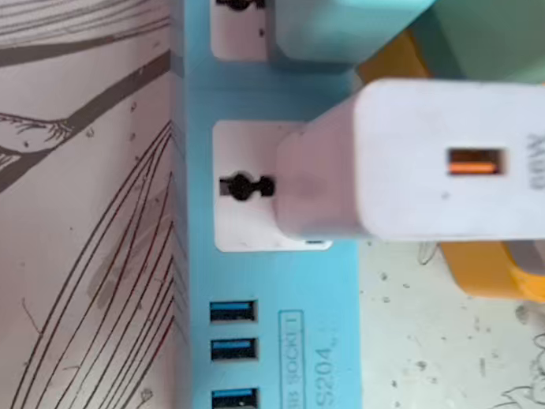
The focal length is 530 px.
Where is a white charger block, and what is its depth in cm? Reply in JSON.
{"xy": [436, 159], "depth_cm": 10.3}
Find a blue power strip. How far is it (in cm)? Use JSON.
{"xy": [267, 362], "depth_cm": 14.4}
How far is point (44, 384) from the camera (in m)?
0.161
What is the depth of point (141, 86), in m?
0.171
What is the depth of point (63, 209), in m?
0.165
